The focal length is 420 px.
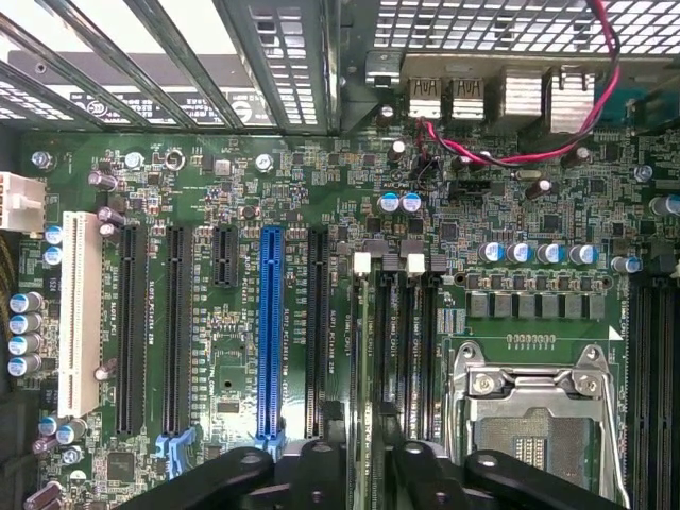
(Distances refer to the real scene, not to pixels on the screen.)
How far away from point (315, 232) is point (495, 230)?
3.18 inches

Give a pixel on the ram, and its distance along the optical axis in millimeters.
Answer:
(367, 393), 182 millimeters

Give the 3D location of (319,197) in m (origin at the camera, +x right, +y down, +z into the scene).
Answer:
(-0.009, -0.028, 0.187)

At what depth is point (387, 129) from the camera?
7.38 inches

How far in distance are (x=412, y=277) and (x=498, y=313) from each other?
42mm

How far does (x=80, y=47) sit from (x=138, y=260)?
9.0 centimetres

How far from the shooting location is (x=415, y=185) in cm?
18.7

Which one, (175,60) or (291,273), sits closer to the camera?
(175,60)

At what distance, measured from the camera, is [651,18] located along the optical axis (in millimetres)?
129

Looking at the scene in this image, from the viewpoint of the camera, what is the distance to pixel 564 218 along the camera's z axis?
18.7 centimetres

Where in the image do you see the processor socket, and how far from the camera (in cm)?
(529, 409), 18.1 cm

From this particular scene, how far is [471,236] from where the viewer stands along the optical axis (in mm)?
187

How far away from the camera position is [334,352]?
186 millimetres

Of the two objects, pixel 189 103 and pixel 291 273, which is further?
pixel 291 273

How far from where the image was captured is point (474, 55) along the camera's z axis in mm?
152

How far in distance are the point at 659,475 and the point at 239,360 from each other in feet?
0.634

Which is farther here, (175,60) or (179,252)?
(179,252)

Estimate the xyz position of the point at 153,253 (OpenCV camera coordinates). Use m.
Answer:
(-0.083, -0.003, 0.187)

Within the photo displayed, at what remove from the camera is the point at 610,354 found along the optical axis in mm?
186
